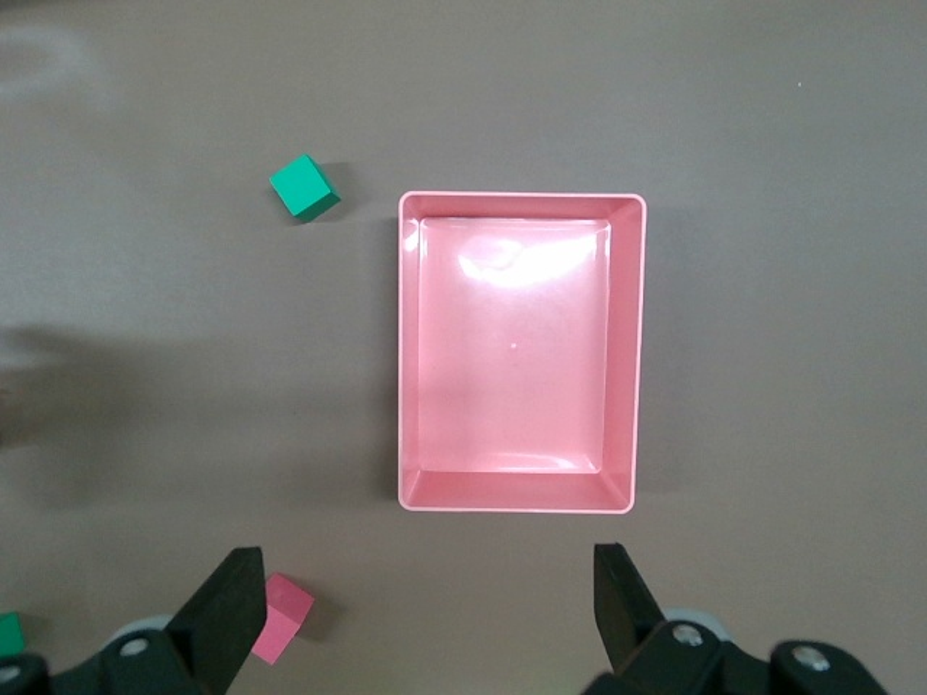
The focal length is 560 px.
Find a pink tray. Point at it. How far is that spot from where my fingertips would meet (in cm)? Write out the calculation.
Where the fingertips would meet: at (430, 553), depth ≈ 16.4 cm
Pink tray: at (523, 283), depth ≈ 64.3 cm
Forward = object depth − fingertip depth = 64.3 − 16.4 = 47.9 cm
Right of the fingertips ≈ 7.5 cm
Down from the fingertips ≈ -13.6 cm
Straight-line distance = √(forward² + right² + down²) = √(47.9² + 7.5² + (-13.6)²) = 50.4 cm
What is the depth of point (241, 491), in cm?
67.7
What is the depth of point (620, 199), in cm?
56.0
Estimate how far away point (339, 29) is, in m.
0.620
